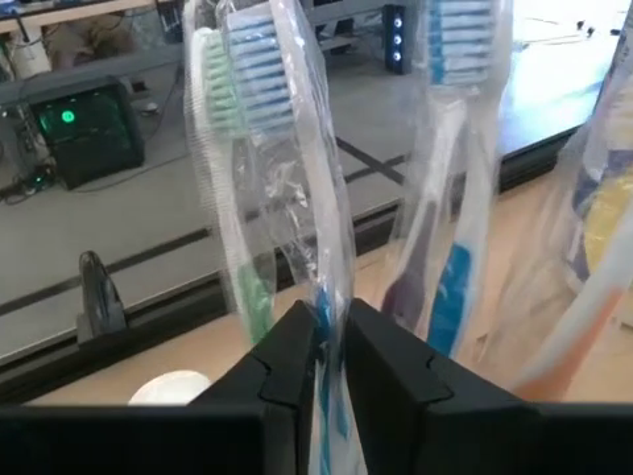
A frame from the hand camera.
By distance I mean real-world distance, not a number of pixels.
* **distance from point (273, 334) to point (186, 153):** 2.87 metres
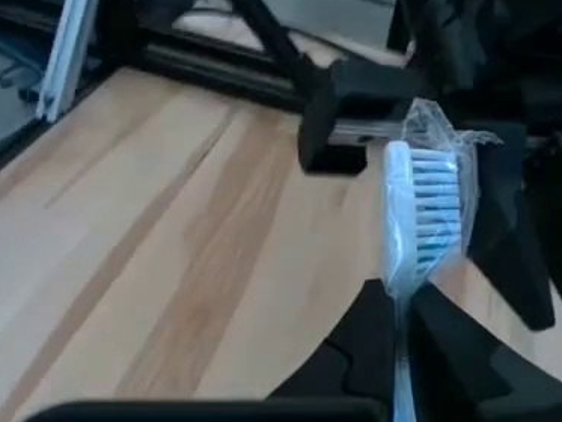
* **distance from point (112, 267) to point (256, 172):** 0.15 metres
